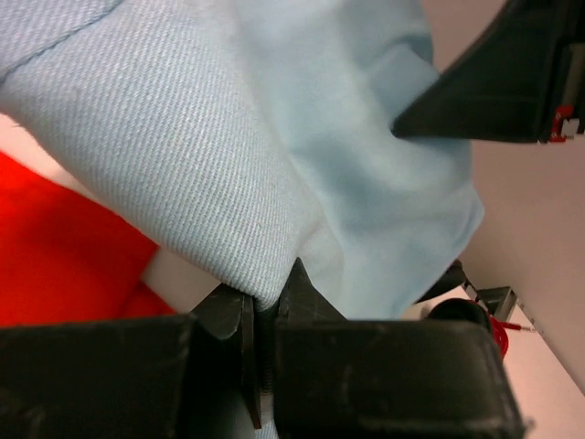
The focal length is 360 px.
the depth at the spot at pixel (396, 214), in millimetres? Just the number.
225
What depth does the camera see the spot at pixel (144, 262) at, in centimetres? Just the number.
29.7
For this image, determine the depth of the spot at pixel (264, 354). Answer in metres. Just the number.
0.095
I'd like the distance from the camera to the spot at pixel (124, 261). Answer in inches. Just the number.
11.4
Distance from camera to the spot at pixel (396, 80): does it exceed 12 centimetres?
yep
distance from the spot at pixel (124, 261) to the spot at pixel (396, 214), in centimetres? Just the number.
21.5
